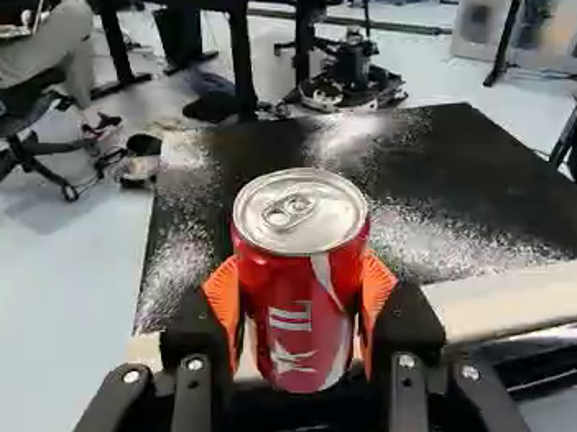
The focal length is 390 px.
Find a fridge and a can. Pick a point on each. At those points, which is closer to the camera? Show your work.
Fridge: at (393, 163), depth: about 48.3 cm
Can: at (303, 276), depth: about 15.6 cm
Depths: 15.6 < 48.3
Closer to the camera: can
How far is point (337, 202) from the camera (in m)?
0.169
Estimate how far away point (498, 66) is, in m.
2.977
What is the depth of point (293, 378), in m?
0.197
